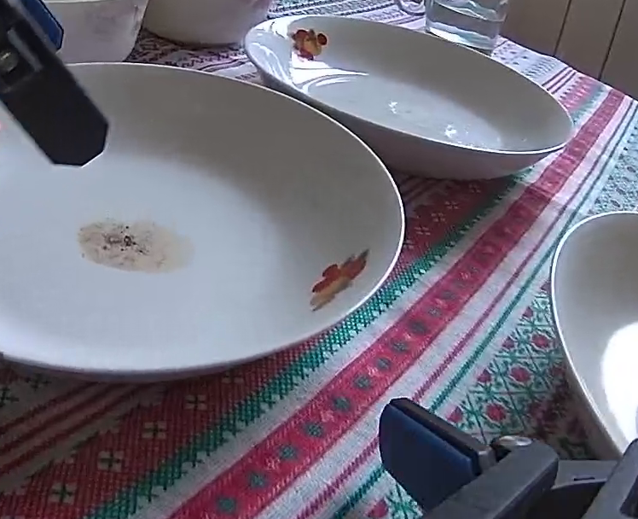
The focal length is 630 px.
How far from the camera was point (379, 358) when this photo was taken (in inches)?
7.88

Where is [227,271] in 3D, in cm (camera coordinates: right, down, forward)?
(-3.0, 0.4, 21.0)

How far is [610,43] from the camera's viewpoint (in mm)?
937

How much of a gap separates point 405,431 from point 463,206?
0.184 meters

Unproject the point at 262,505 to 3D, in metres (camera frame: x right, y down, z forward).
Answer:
(-0.012, 0.061, 0.149)

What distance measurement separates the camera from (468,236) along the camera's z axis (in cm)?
27.0

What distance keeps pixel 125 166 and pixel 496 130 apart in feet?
0.725

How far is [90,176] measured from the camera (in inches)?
9.40

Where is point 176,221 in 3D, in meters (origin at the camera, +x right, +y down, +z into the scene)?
(-0.051, -0.014, 0.227)

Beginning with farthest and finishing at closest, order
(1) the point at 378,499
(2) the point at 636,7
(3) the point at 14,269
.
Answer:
1. (2) the point at 636,7
2. (3) the point at 14,269
3. (1) the point at 378,499

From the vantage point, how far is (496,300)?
24.0cm

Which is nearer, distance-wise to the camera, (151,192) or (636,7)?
(151,192)

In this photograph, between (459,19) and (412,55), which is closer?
(412,55)

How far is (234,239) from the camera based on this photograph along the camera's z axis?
0.738ft

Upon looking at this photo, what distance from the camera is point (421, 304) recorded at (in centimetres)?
22.7

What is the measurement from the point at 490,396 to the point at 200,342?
0.094m

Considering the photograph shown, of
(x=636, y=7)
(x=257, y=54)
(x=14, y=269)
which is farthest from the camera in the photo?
(x=636, y=7)

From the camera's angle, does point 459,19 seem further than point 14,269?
Yes

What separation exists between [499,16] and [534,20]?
23.49 inches

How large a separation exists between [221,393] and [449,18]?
0.415 m

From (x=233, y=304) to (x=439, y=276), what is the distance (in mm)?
87

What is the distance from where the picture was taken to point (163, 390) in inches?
6.65

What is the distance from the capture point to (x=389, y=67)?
0.399 metres
